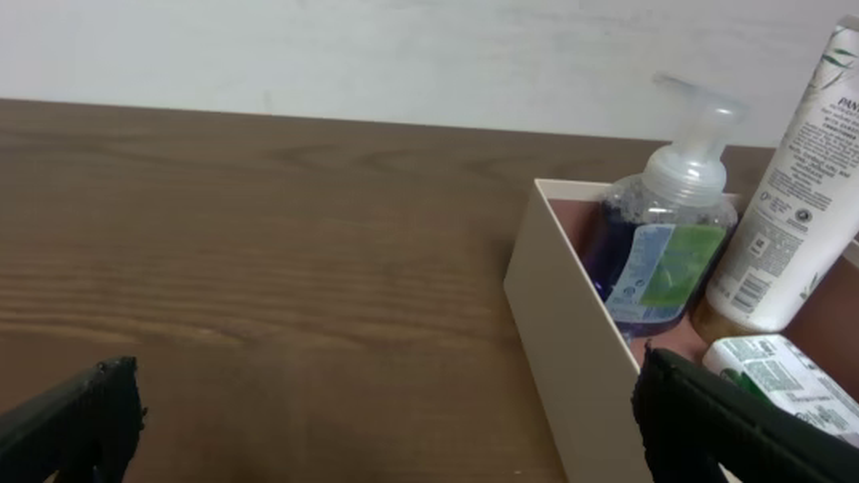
Question: how far left or right do the fingers have to go to be in line with the tube
Answer: 243 mm right

Question: how far forward along the gripper's pointing direction is the tube relative to the finger tips
Answer: around 184 mm

